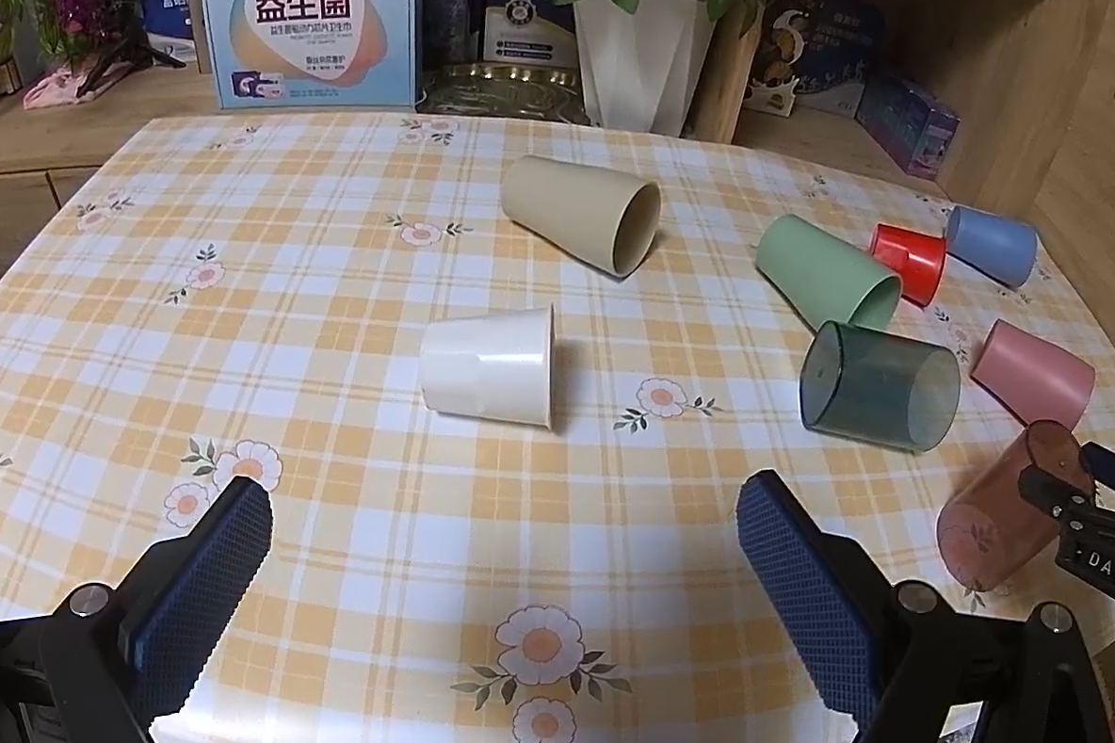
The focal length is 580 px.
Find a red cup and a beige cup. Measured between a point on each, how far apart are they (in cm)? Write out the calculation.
Red cup: at (912, 261), depth ≈ 39.9 cm
Beige cup: at (584, 224), depth ≈ 38.5 cm
Difference in the image plane ≈ 29.1 cm
Depth difference = 39.9 − 38.5 = 1.4 cm
Distance = √(difference in the image plane² + depth difference²) = √(29.1² + 1.4²) = 29.1 cm
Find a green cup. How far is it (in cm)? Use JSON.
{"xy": [824, 268], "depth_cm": 35.7}
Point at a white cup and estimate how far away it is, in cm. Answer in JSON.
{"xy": [489, 366], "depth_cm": 28.1}
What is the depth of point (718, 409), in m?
0.332
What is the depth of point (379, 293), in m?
0.387
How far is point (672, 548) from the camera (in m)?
0.263
